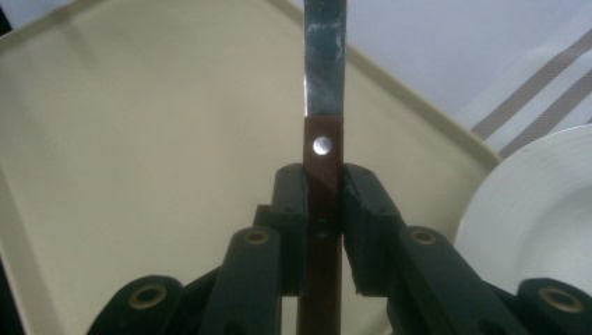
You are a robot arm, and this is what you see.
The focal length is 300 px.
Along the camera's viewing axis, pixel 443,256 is 6 cm out.
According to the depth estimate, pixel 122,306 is 5 cm from the camera.
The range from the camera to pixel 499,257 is 14 cm.
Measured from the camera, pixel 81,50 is 27 cm away.
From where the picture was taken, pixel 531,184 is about 15 cm away.
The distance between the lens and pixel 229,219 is 19 cm.
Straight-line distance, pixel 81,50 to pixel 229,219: 22 cm.
